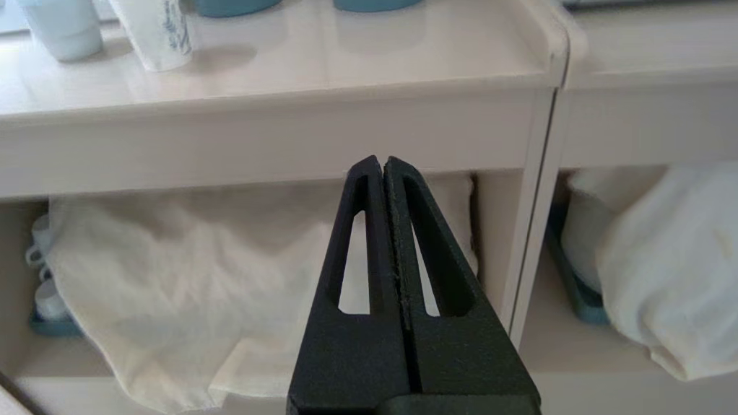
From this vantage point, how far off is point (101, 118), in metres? Looks like 0.428 m.
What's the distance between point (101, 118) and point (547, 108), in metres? It comes to 0.412 m.
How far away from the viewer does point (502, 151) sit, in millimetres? 459 mm, roughly.
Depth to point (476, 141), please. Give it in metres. I'd say 0.450 m.
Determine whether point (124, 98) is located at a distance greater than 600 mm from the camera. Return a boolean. False
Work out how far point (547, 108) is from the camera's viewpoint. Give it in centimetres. Close to 42.6 cm.
